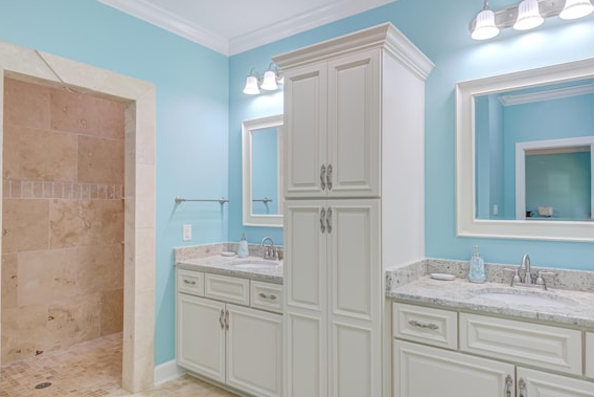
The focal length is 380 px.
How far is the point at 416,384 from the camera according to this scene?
183 centimetres

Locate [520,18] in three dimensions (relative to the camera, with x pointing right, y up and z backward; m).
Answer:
(1.14, 0.92, -1.96)

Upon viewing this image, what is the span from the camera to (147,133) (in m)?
2.75

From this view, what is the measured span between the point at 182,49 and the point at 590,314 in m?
3.04

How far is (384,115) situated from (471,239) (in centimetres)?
92

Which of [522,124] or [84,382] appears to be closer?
[522,124]

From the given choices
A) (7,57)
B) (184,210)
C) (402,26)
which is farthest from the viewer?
(184,210)

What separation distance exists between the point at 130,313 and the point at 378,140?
6.84 ft

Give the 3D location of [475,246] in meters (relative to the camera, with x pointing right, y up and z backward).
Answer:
(1.03, -0.28, -2.20)

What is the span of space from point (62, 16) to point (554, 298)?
3136 millimetres

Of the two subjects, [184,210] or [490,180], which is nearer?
[490,180]

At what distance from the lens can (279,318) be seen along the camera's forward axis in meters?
2.32

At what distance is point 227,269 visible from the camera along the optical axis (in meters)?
2.55

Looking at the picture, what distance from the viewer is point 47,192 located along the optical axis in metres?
3.45

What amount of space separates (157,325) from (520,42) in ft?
9.73

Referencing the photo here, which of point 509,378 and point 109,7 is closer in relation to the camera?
point 509,378

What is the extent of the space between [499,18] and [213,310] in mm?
2496

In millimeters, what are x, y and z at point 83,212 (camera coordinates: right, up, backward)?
(-2085, -133, -3718)

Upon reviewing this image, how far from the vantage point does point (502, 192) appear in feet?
7.09

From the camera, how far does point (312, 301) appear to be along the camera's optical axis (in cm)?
208

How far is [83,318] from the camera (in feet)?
12.1

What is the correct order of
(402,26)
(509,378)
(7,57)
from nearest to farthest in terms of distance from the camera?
(509,378)
(7,57)
(402,26)

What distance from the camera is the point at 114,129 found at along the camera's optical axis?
13.0ft
